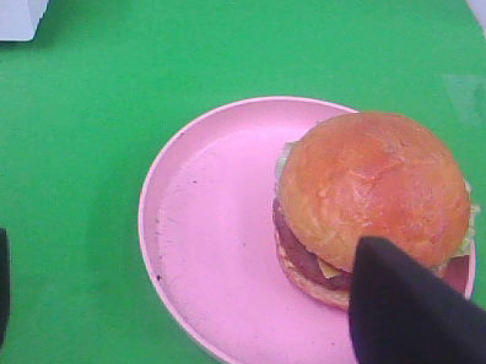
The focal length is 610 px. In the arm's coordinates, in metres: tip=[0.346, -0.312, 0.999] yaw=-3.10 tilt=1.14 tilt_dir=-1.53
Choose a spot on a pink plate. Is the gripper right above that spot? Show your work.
Pink plate: at (211, 234)
Going straight down, the gripper lands: below the image
Offset right in the image ≈ 0.025 m
Offset up in the image ≈ 0.167 m
Image right, in the arm's axes = (cos(yaw), sin(yaw)) = (cos(-3.10), sin(-3.10)) = (-0.999, -0.042)
Image up, in the arm's axes = (-sin(yaw), cos(yaw)) = (0.042, -0.999)
Move = offset right × image right + offset up × image up = 0.025 × (-0.999, -0.042) + 0.167 × (0.042, -0.999) = (-0.018, -0.168) m
Target = tip + move = (0.346, -0.312) + (-0.018, -0.168) = (0.328, -0.480) m
Length of the move = √((-0.018)² + (-0.168)²) = 0.169 m
Lined up (within 0.02 m)? 0.169 ≥ 0.02, so no
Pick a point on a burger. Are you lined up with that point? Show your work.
Burger: at (372, 200)
Going straight down, the gripper lands: below the image
Offset right in the image ≈ 0.101 m
Offset up in the image ≈ 0.128 m
Image right, in the arm's axes = (cos(yaw), sin(yaw)) = (cos(-3.10), sin(-3.10)) = (-0.999, -0.042)
Image up, in the arm's axes = (-sin(yaw), cos(yaw)) = (0.042, -0.999)
Move = offset right × image right + offset up × image up = 0.101 × (-0.999, -0.042) + 0.128 × (0.042, -0.999) = (-0.096, -0.132) m
Target = tip + move = (0.346, -0.312) + (-0.096, -0.132) = (0.250, -0.444) m
Length of the move = √((-0.096)² + (-0.132)²) = 0.163 m
Lined up (within 0.02 m)? 0.163 ≥ 0.02, so no
